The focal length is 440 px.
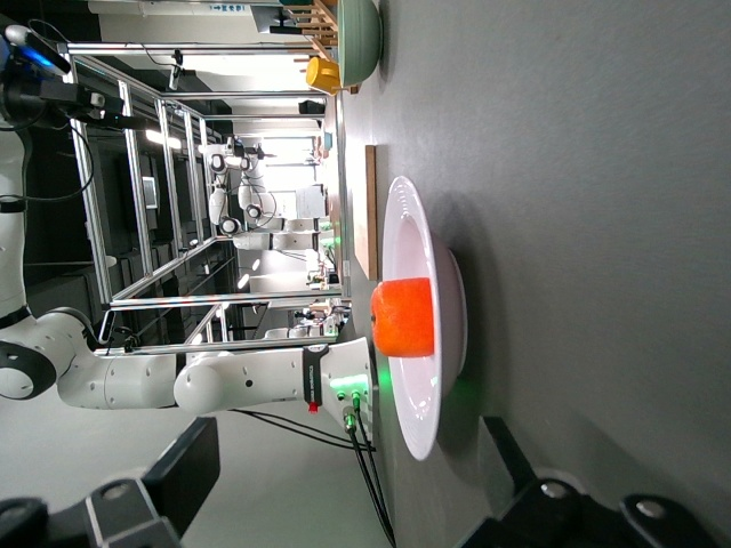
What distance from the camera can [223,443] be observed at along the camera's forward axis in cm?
100.1

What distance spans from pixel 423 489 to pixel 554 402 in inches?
13.40

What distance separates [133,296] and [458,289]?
2.542 meters

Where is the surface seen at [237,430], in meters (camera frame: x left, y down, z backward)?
(0.312, 0.367, -1.037)

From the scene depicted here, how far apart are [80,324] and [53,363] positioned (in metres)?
0.131

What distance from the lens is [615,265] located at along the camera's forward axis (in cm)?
15.0

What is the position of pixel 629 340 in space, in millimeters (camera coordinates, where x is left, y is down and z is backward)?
(-86, 22, -145)

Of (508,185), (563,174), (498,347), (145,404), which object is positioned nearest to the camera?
(563,174)

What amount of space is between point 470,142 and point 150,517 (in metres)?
0.266

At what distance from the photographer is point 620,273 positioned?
14.8cm

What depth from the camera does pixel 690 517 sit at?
0.094 metres

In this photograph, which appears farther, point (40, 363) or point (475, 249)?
point (40, 363)

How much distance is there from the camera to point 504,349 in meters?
0.248

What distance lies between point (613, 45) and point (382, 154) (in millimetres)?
542

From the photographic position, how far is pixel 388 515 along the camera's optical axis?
774mm

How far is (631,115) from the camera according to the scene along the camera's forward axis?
13.9cm

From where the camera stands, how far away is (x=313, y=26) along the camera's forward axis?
44.46 inches

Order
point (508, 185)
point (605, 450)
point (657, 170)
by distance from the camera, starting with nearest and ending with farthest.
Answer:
point (657, 170), point (605, 450), point (508, 185)

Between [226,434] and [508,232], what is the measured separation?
0.975 m

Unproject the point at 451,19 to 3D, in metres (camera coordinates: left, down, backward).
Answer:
(-0.059, -0.183, -0.313)

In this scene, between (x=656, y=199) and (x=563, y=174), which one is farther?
(x=563, y=174)

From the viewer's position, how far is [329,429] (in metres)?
1.009

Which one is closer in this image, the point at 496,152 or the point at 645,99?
the point at 645,99
